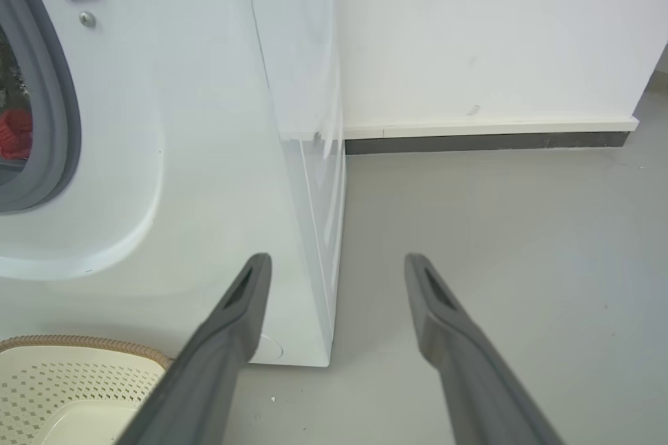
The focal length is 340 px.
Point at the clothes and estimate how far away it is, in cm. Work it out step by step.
Position in the image: (6, 133)
Edge pixels: (4, 110), (4, 159)
Apparent span = 159 − 110 = 49 px
Physical span ≈ 5.0 cm
Distance = focal length × physical span / apparent span = 340 × 5.0 / 49 = 34.7 cm
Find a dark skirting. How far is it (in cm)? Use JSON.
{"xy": [484, 141], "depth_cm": 83.6}
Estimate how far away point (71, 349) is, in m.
0.408
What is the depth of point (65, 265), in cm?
35.8
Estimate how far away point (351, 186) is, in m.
0.816
